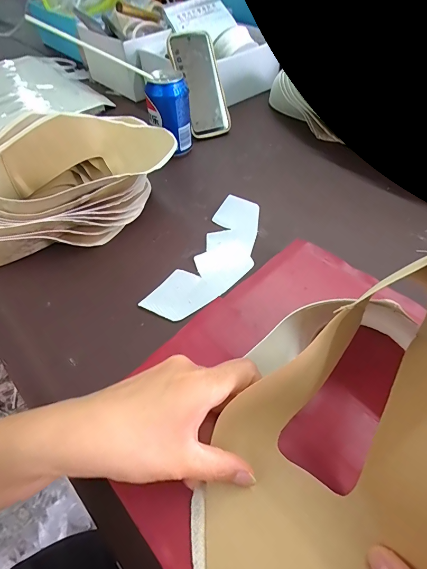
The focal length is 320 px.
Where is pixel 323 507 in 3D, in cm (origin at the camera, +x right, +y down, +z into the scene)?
(7.2, 14.7, 21.1)

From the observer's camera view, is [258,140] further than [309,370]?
Yes

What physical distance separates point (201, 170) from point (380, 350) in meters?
0.38

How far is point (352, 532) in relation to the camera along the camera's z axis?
0.657ft

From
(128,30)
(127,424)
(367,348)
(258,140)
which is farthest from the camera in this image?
(128,30)

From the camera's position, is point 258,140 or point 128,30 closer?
point 258,140

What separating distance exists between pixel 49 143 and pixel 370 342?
1.557 ft

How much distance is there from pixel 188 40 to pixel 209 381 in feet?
1.95

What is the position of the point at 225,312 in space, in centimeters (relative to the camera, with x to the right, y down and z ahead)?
(1.2, 2.8, 31.1)

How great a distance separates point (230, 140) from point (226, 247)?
0.926 ft

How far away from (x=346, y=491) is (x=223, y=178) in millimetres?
422

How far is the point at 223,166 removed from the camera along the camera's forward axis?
0.52 metres

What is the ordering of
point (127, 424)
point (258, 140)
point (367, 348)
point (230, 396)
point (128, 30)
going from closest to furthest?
point (127, 424), point (230, 396), point (367, 348), point (258, 140), point (128, 30)

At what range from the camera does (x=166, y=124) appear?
50.0 cm

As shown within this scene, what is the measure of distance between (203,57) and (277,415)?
0.60 metres

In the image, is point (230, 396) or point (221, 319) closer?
point (230, 396)

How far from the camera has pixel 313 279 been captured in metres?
0.34

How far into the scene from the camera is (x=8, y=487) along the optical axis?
18.8cm

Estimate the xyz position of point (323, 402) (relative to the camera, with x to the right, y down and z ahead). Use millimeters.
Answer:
(91, 98, 263)

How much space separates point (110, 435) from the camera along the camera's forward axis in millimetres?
175

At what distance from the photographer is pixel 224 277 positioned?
0.37m

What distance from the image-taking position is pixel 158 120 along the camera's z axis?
50.4 centimetres

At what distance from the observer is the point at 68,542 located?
390mm
